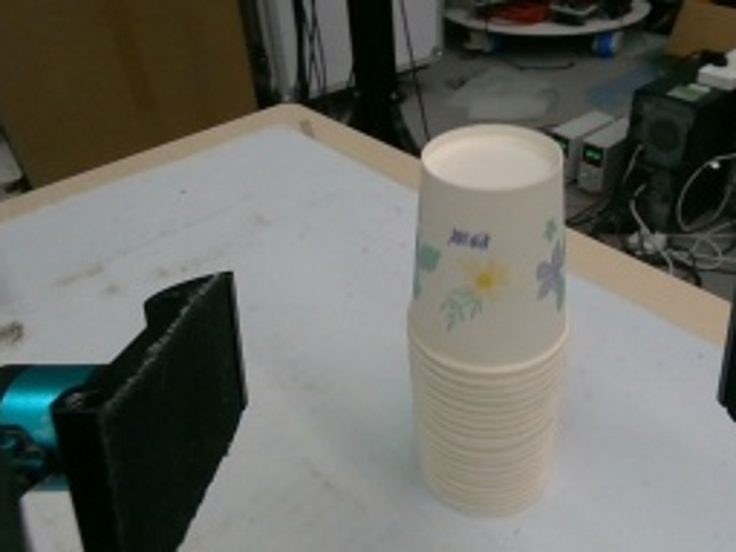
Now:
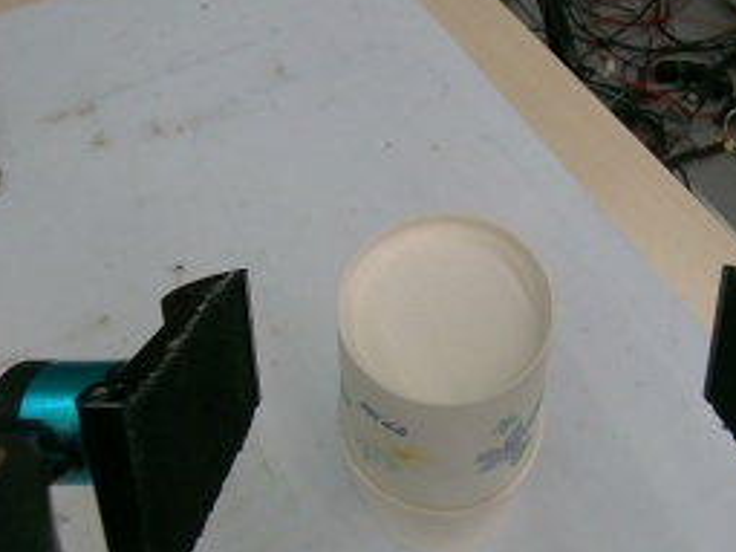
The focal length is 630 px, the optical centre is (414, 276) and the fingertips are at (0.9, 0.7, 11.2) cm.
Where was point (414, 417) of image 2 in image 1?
[491, 213]
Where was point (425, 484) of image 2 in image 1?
[504, 319]
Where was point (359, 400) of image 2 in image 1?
[449, 231]
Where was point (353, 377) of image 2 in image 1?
[437, 197]
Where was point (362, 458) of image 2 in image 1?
[446, 327]
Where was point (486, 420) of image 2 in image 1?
[539, 216]
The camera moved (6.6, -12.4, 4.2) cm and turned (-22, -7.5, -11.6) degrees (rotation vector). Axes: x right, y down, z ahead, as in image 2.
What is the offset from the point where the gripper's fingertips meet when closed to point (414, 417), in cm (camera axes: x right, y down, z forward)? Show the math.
In image 1: (491, 213)
Lens distortion: small
Corrected for the turn = (491, 213) rotated by (22, 7.5, 11.6) degrees = (632, -29)
Shift in y = -29 - 417 = -446 px
Pixels from centre = -29 - 276 = -305 px
Depth = (focal length * move down - pixels from centre * move ahead) / shift = (630 * (-12.4) - (-305) * 4.2) / (-446) = (-7812 - (-1281)) / (-446) = -6531 / (-446) = 14.6 cm
Right of the camera = (x - centre x) * depth / focal length = (414 - 414) * 14.6 / 630 = 0.0 cm
Down from the camera = (y - centre y) * depth / focal length = (417 - 276) * 14.6 / 630 = 3.3 cm
From the fingertips = (right, down, depth) - fingertips = (0.0, 3.3, 14.6) - (0.9, 0.7, 11.2) = (-0.9, 2.6, 3.4) cm
Would the fingertips close on that exact spot? no
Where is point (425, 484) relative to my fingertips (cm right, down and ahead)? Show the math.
In image 1: (504, 319)
Lens distortion: small
Corrected for the turn = (504, 319) rotated by (22, 7.5, 11.6) degrees = (611, 97)
Shift in y = 97 - 484 = -387 px
Pixels from centre = 97 - 276 = -179 px
Depth = (focal length * move down - pixels from centre * move ahead) / shift = (630 * (-12.4) - (-179) * 4.2) / (-387) = (-7812 - (-751.8)) / (-387) = -7060.2 / (-387) = 18.2 cm
Right of the camera = (x - centre x) * depth / focal length = (425 - 414) * 18.2 / 630 = 0.3 cm
Down from the camera = (y - centre y) * depth / focal length = (484 - 276) * 18.2 / 630 = 6.0 cm
From the fingertips = (right, down, depth) - fingertips = (0.3, 6.0, 18.2) - (0.9, 0.7, 11.2) = (-0.6, 5.3, 7.0) cm
Would the fingertips close on that exact spot? no
